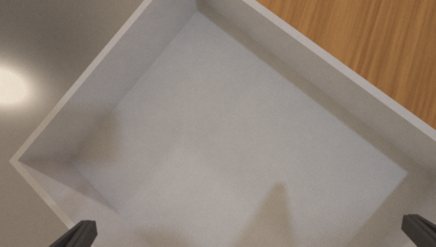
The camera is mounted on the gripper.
how far away is the bin near (229, 139) from the spot at (136, 171)
I need it in centimeters. A rough figure will do.
7 cm.
what depth is the bin near (229, 139) at
I need it in centimeters. A rough figure will do.
22 cm.
what's the real distance the spot at (122, 100) to the spot at (24, 98)
I need it in centimeters. A rough figure will do.
9 cm.
How far is the spot at (413, 29) to the spot at (325, 82) in centimeters? A rough figure will do.
8 cm.
The spot at (325, 82) — depth in centimeters? A rough figure will do.
20 cm.
Let me know the depth of the spot at (352, 134). I need it in centimeters. A rough figure will do.
21 cm.
